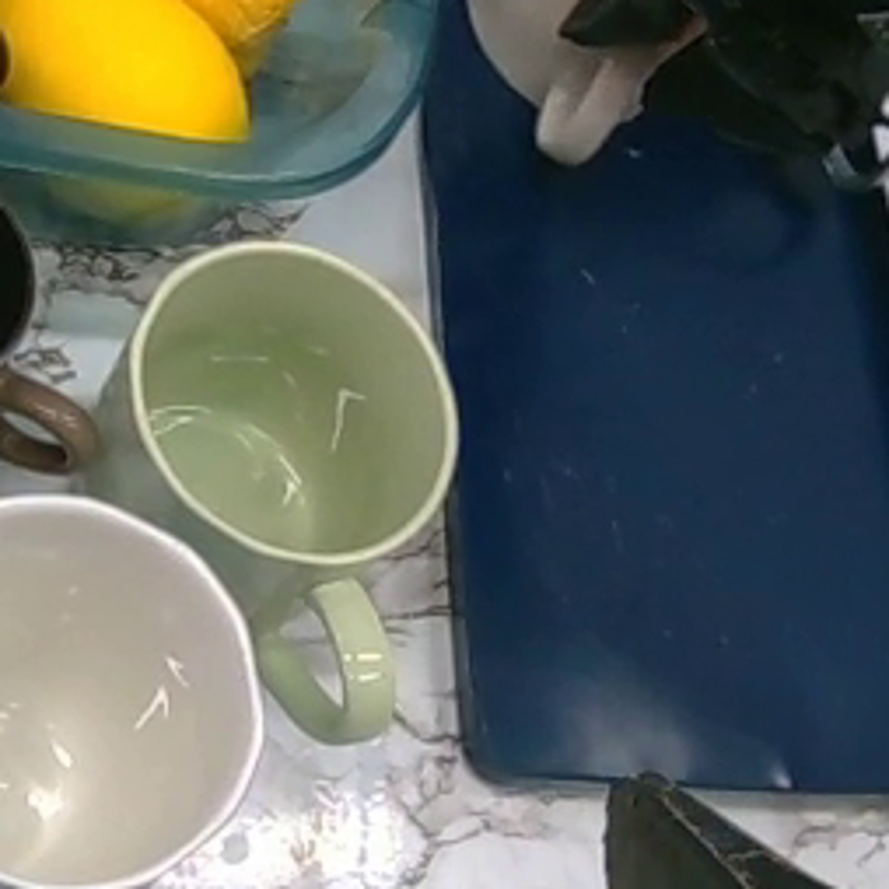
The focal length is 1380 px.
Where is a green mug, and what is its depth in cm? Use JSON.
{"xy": [274, 432], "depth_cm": 41.9}
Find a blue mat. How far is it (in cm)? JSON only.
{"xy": [708, 516], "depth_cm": 49.5}
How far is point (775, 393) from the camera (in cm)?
52.7
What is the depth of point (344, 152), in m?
0.375
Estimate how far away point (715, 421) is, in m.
0.510
